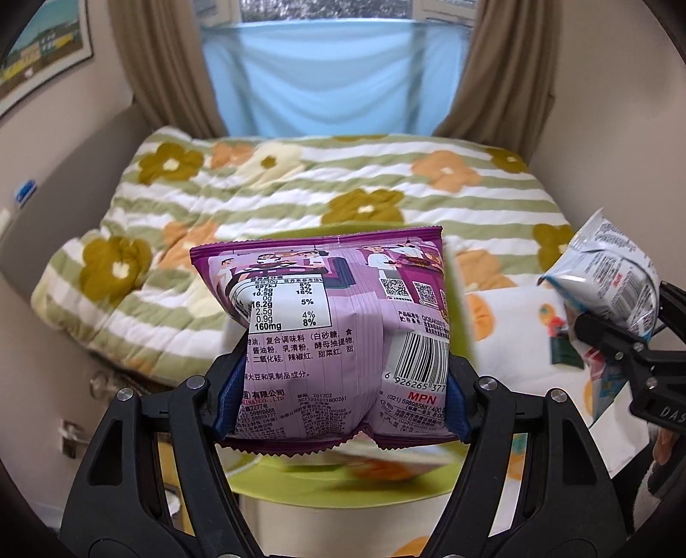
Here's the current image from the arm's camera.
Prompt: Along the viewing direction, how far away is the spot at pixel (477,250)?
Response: Roughly 0.700 m.

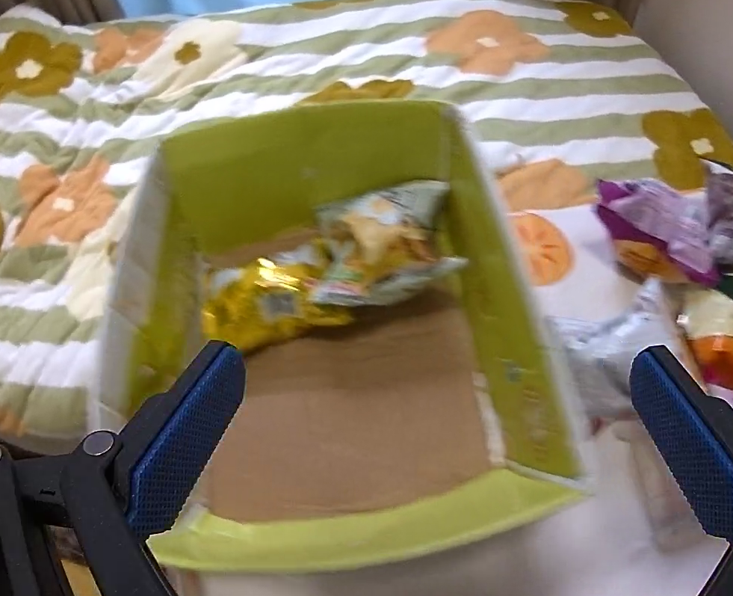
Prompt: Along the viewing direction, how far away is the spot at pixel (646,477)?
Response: Roughly 0.288 m.

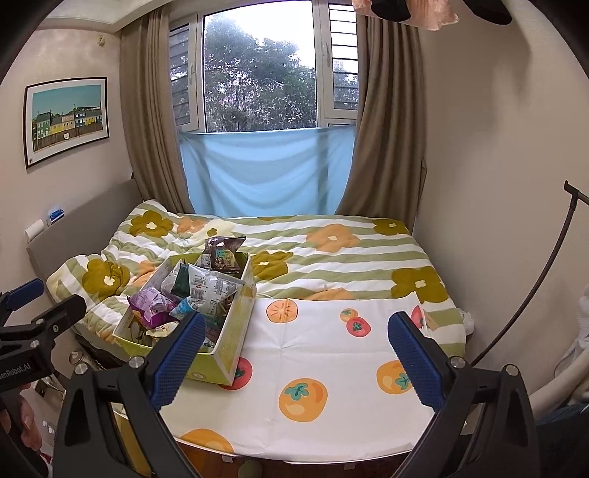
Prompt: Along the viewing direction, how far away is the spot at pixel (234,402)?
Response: Roughly 0.344 m.

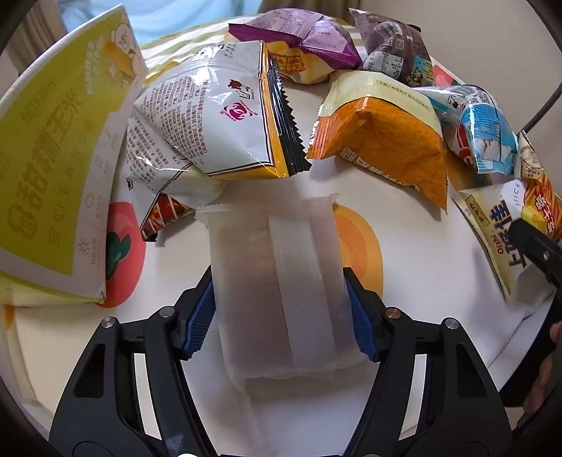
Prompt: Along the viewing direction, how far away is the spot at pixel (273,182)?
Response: Roughly 0.137 m.

